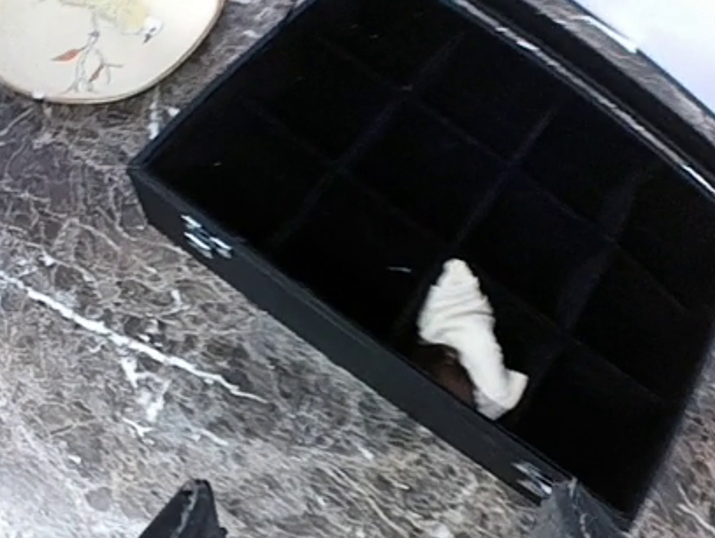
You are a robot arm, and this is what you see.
Point x=587, y=468 — depth in meters? Round it. Digits only. 0.34
Which one's further back, point x=16, y=143 or point x=313, y=315? point x=16, y=143
For the log: distance between point x=587, y=468 and point x=313, y=315 in meters? Round it. Digits only. 0.19
If I'm looking through this camera, how far away is point x=483, y=429 in meters? Round it. Digits only. 0.30
Which of the two, point x=115, y=130 or point x=157, y=422, is further from the camera? point x=115, y=130
Please compute the straight-line distance between point x=115, y=130 and point x=157, y=422. (in meters) Round it. Digits only. 0.21
